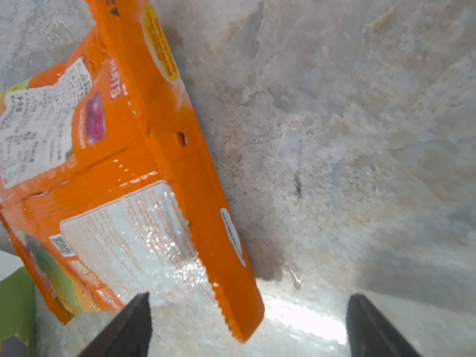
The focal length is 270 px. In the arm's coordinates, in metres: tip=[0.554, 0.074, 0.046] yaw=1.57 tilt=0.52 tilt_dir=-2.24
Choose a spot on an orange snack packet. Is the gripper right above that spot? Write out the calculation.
Orange snack packet: pixel (85, 149)
Going straight down, the gripper lands at: (256, 292)
Error right in the image: about -0.065 m
Error up in the image: about 0.050 m
Image right, in the arm's axes = (cos(yaw), sin(yaw)) = (cos(1.57), sin(1.57)) = (0.001, 1.000)
Image up, in the arm's axes = (-sin(yaw), cos(yaw)) = (-1.000, 0.001)
Move = error right * image right + error up * image up = -0.065 * (0.001, 1.000) + 0.050 * (-1.000, 0.001) = (-0.050, -0.065) m
Target = tip + move = (0.554, 0.074) + (-0.050, -0.065) = (0.504, 0.009) m
Distance to move = sqrt((-0.050)^2 + (-0.065)^2) = 0.082 m
Lined up (within 0.02 m)? 0.082 >= 0.02, so no
